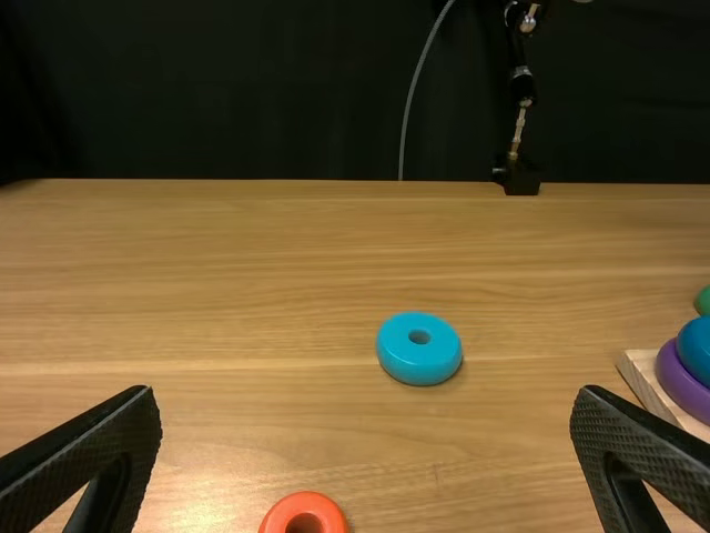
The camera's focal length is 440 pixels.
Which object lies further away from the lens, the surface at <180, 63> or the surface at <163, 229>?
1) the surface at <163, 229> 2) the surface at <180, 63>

2

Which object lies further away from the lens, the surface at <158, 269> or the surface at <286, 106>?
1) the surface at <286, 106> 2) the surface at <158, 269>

1

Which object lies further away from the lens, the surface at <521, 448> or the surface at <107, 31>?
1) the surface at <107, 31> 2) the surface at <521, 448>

1

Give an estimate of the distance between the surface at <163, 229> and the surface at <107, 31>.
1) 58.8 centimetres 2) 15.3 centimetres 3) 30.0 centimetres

3

